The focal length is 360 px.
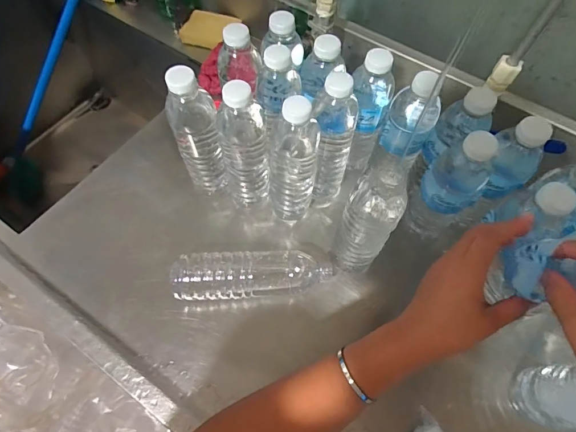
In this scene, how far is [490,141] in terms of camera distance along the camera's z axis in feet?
1.20

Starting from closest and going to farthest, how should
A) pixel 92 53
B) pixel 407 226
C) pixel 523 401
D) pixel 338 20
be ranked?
1. pixel 523 401
2. pixel 407 226
3. pixel 338 20
4. pixel 92 53

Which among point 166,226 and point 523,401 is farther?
point 166,226

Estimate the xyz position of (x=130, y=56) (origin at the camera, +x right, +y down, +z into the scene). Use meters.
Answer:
(-0.495, -0.499, 1.132)

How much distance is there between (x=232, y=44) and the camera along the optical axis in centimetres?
43.6

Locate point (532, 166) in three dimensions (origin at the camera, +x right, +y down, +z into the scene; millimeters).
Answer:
(278, -57, 410)

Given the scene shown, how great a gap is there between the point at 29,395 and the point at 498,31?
2.993 feet

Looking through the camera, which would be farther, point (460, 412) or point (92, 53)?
point (92, 53)

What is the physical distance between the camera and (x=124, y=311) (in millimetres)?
492

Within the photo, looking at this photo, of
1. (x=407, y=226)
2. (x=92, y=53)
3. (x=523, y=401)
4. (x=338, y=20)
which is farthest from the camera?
(x=92, y=53)

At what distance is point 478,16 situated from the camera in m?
0.55

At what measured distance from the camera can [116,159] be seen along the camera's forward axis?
1.809ft

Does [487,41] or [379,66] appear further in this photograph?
[487,41]

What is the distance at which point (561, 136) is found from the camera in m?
0.52

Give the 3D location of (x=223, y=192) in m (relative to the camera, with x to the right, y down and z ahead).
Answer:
(-0.101, -0.037, 0.565)

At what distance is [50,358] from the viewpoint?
0.59 metres

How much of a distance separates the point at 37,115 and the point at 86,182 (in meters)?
0.59

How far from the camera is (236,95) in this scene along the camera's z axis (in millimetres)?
377

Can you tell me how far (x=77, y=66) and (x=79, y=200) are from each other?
672 millimetres

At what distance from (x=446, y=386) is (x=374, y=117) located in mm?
348

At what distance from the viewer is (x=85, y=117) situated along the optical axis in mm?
1124

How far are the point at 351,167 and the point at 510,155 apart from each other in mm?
222

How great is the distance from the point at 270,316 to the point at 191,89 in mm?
292
